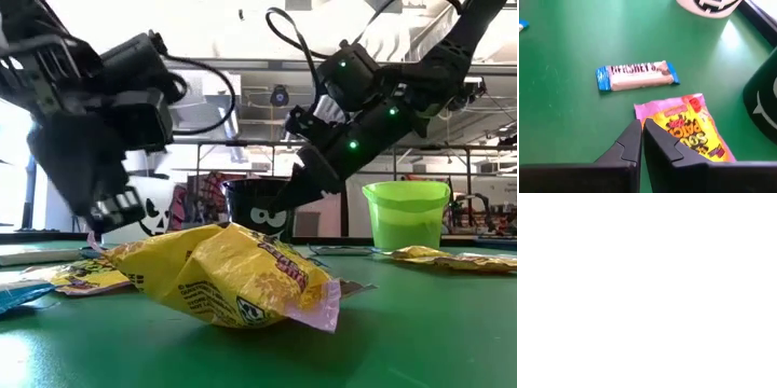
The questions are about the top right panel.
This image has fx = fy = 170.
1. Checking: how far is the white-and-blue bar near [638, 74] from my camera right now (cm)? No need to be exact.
19
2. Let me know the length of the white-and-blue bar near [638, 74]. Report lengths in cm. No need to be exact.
9
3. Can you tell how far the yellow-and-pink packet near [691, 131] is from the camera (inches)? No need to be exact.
6
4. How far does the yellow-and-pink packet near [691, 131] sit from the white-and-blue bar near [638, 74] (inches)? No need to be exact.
3
